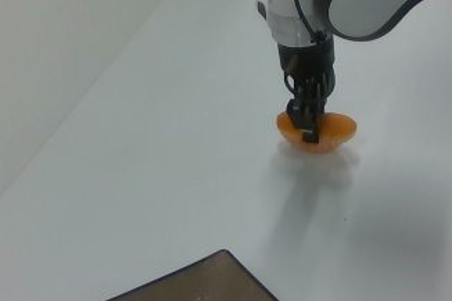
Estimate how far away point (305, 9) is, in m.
1.071
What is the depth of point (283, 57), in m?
1.152
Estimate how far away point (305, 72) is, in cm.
114.3
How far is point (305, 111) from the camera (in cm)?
115.5
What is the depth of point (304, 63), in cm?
113.3
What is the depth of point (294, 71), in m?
1.149
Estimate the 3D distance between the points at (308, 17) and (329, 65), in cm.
9.6
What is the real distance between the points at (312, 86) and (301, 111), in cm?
4.4
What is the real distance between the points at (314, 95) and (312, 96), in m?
0.006
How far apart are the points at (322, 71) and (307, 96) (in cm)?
4.2
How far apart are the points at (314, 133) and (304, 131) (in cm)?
1.5
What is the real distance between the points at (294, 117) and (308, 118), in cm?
1.9
